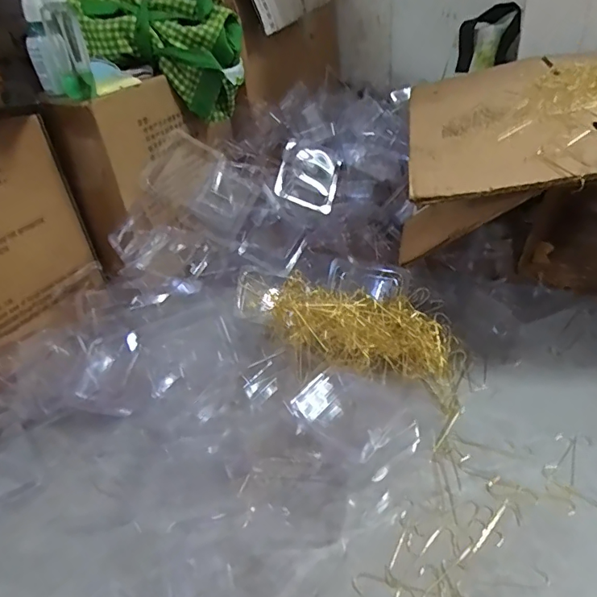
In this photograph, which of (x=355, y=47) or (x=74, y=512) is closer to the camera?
(x=74, y=512)

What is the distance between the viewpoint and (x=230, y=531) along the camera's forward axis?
1.255 feet

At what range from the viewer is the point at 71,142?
1.734 ft

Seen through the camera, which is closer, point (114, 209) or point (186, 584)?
point (186, 584)

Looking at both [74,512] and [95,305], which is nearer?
[74,512]

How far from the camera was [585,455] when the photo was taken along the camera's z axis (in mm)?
408

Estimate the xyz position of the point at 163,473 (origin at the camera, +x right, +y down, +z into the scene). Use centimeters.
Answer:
(-12.0, 15.5, 42.8)

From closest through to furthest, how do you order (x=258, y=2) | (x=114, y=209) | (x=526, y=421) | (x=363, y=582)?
(x=363, y=582)
(x=526, y=421)
(x=114, y=209)
(x=258, y=2)

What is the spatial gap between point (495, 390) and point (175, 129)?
0.513 m

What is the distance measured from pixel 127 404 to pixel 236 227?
0.249 m

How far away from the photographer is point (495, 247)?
62.1 centimetres

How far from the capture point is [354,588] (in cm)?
34.3

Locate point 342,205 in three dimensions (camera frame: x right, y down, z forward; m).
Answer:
(0.059, -0.127, 0.632)

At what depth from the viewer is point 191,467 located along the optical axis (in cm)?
42.6

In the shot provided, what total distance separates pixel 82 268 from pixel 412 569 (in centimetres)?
49.6

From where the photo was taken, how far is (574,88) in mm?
502

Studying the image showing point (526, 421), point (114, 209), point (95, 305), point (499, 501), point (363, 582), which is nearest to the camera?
point (363, 582)

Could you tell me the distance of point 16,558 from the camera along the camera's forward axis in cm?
38.5

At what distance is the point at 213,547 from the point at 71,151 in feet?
1.441

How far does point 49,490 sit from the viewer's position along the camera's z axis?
44.0cm

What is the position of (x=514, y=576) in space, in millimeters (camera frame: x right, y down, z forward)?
(151, 194, 336)

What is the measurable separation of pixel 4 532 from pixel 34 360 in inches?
6.75

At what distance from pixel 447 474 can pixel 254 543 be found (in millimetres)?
170
